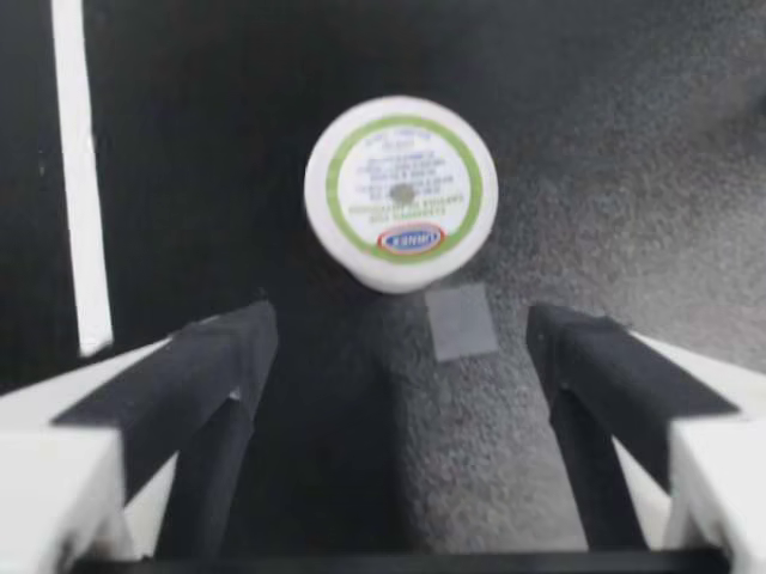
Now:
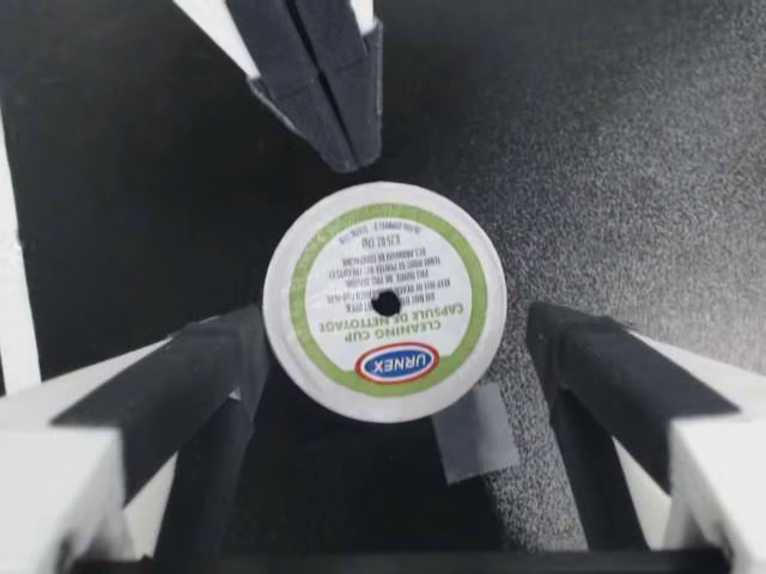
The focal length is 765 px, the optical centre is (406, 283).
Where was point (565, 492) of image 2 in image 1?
[533, 375]
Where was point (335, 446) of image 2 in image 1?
[346, 324]
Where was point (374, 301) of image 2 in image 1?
[392, 192]
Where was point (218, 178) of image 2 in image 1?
[264, 100]
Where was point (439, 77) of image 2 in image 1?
[453, 36]
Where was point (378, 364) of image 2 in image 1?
[396, 239]
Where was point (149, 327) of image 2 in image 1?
[197, 214]
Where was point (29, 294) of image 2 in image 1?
[97, 180]
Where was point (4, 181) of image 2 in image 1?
[82, 86]
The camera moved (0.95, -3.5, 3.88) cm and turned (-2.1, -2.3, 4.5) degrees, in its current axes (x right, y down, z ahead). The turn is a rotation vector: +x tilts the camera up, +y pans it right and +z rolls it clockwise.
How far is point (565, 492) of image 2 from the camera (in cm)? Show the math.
Match in image 1: (533, 375)
Lens distortion: small
Without the rotation = (533, 375) rotated by (2.1, 2.3, -4.5) degrees = (570, 336)
Disparity in y = 336 - 492 = -156 px
Pixels from centre = 336 - 283 = 53 px
Depth = (focal length * move down - pixels from centre * move ahead) / disparity = (765 * (-3.5) - 53 * 3.88) / (-156) = (-2677.5 - 205.64) / (-156) = -2883.14 / (-156) = 18.5 cm
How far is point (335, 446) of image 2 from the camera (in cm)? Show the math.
Match in image 1: (346, 324)
Lens distortion: small
Without the rotation = (346, 324) rotated by (2.1, 2.3, -4.5) degrees = (379, 299)
Disparity in y = 299 - 446 = -147 px
Pixels from centre = 299 - 283 = 16 px
Depth = (focal length * move down - pixels from centre * move ahead) / disparity = (765 * (-3.5) - 16 * 3.88) / (-147) = (-2677.5 - 62.08) / (-147) = -2739.58 / (-147) = 18.6 cm
